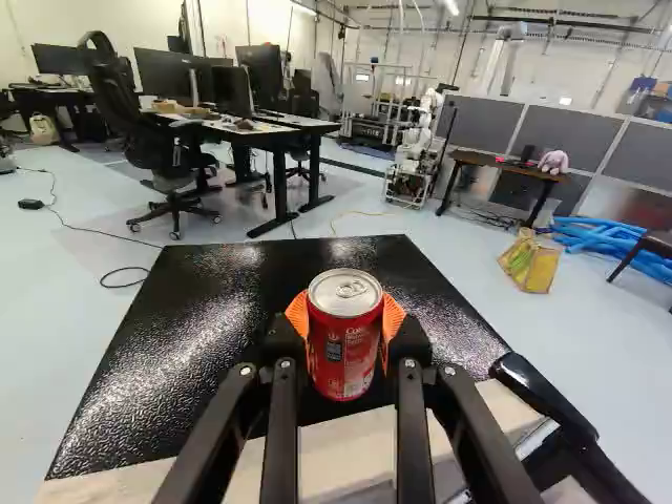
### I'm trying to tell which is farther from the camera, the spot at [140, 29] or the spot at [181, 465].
the spot at [140, 29]

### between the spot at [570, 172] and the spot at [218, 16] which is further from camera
the spot at [218, 16]

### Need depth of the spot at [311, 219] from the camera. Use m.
2.43 m

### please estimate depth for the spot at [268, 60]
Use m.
1.98 m

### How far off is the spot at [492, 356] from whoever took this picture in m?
0.31 m

